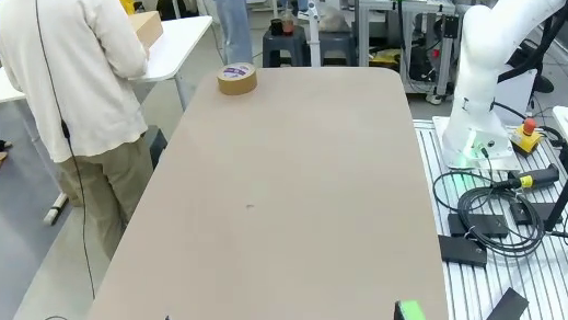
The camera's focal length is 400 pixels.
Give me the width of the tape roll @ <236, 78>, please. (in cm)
10.7cm
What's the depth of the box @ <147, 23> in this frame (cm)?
138.0cm
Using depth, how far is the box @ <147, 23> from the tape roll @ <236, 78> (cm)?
59.1cm
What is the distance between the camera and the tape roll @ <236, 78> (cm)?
105.3cm
